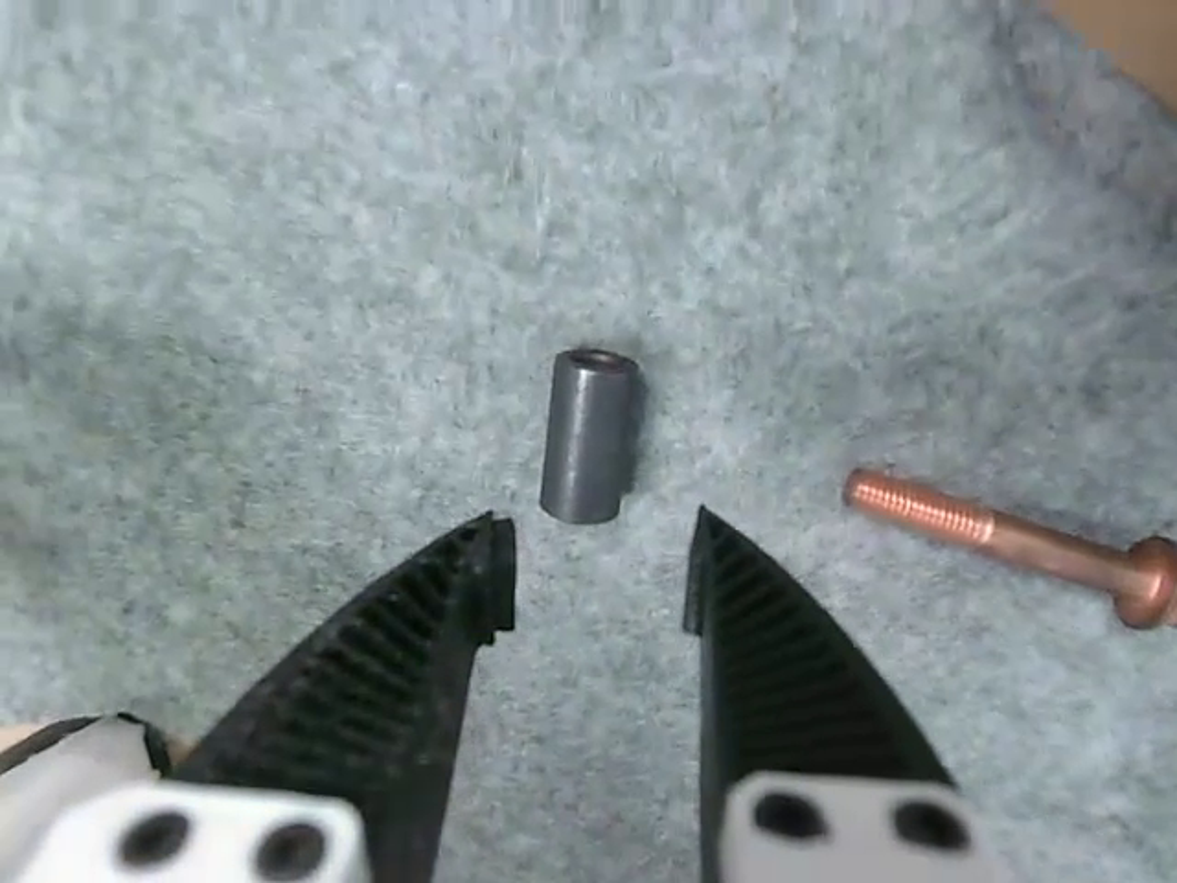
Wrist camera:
Ignore everything else; how wide is the sleeve? (Unit: centimeters)
=> 2.1 cm
What would a ruler say the sleeve is, lengthwise? (Unit: centimeters)
=> 3.7 cm
How far is the copper-coloured bolt from where the picture was taken? (Unit: centimeters)
=> 17.3 cm
Where along the depth axis is the sleeve, counting from the camera? (Unit: centimeters)
=> 17.3 cm
